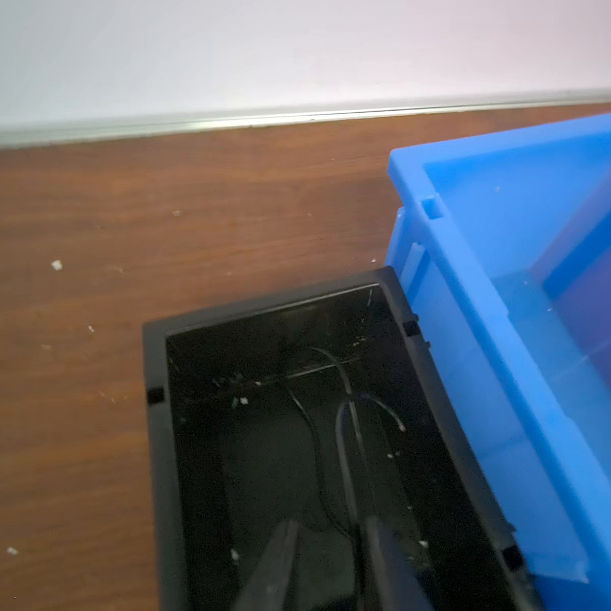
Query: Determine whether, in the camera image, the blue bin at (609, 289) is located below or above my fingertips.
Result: above
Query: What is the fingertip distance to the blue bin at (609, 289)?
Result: about 229 millimetres
